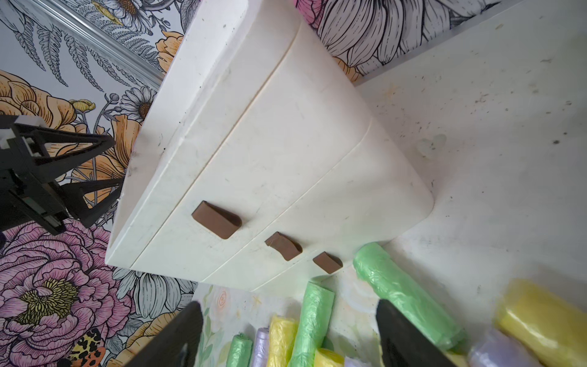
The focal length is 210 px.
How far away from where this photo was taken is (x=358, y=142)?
0.148 metres

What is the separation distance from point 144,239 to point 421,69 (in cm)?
42.5

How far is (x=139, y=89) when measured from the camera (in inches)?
23.85

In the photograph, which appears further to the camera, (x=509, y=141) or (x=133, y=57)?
(x=133, y=57)

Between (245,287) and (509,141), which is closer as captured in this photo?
(509,141)

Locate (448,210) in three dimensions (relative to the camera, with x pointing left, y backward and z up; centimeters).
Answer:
(-17.6, -22.6, -1.9)

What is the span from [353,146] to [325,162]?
23 mm

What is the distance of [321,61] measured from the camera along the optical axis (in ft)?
0.390

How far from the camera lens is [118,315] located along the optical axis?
543mm

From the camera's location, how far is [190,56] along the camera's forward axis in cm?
27.7

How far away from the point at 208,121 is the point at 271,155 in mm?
44

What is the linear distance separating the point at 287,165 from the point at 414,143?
0.739 feet

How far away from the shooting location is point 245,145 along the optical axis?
0.438 ft

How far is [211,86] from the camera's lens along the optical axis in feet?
0.360

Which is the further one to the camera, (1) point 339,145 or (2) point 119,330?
(2) point 119,330

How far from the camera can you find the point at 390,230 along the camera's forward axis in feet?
0.786

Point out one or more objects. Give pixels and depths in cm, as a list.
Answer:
- green roll (313,317): 26.2 cm

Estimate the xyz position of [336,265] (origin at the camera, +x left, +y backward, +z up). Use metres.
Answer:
(-0.061, -0.262, -0.088)
